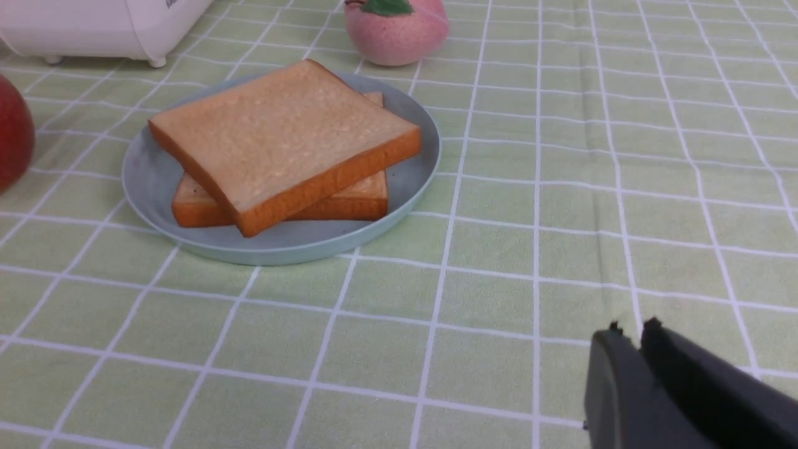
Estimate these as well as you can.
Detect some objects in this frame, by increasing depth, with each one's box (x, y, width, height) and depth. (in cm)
bread slice: [171, 92, 217, 136]; 30.5 cm
bread slice: [148, 59, 273, 179]; 31.2 cm
red apple: [0, 74, 36, 120]; 32.3 cm
blue-gray plate: [122, 73, 319, 193]; 33.9 cm
pink peach: [345, 0, 104, 66]; 41.3 cm

